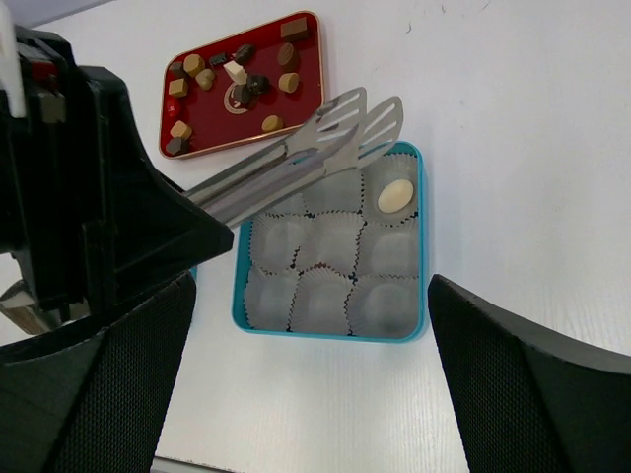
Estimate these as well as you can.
how far is the chocolate at (288, 58) in front of gripper along the direction its pointing
No need to be exact.
=> 40 cm
How far am I from the teal box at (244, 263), measured at the fingertips? No need to be exact.
=> 26 cm
How far does the red tray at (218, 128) sit to either side of the jaws? No need to be exact.
=> left: 13 cm
